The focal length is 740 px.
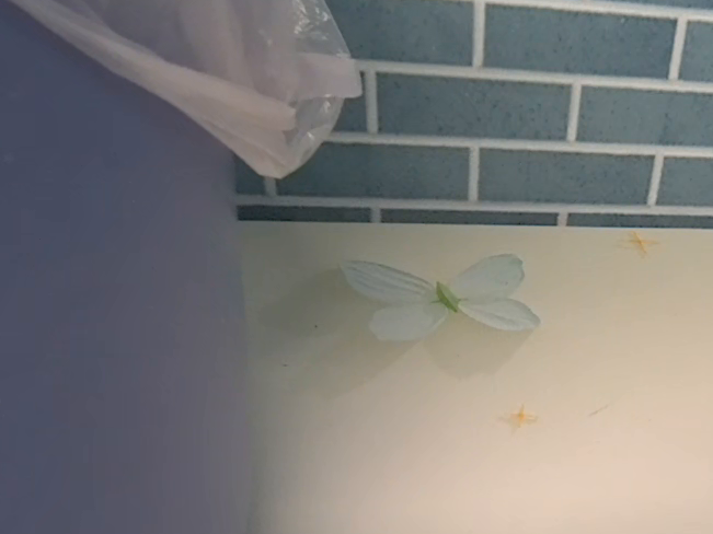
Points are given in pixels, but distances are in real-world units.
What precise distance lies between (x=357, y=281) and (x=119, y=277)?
0.919 ft

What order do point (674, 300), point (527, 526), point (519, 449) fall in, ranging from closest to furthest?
point (527, 526) → point (519, 449) → point (674, 300)

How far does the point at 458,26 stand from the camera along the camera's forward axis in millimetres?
446

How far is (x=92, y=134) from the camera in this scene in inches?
5.43

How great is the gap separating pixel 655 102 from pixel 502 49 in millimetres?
106

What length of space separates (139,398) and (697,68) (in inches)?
16.09

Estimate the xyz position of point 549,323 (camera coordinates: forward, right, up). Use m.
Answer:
(0.389, 0.106, -0.029)

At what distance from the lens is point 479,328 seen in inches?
15.25

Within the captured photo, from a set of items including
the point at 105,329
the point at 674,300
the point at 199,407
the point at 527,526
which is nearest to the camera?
the point at 105,329

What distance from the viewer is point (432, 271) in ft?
1.435

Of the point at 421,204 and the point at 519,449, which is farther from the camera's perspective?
the point at 421,204

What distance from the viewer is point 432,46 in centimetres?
45.2

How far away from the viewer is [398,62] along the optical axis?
0.457m

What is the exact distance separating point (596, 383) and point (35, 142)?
277mm

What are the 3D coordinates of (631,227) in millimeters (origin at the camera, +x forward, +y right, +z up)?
(497, 196, 27)

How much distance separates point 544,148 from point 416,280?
5.01 inches

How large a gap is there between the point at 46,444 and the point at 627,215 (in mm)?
423

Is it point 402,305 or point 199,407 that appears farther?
point 402,305

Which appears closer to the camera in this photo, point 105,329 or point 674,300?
point 105,329

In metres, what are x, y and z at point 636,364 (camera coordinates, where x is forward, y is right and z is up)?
(0.352, 0.143, -0.046)

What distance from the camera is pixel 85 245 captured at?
0.144 m

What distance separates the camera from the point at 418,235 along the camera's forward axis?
1.558 feet

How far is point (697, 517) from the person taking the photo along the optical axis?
0.879 ft
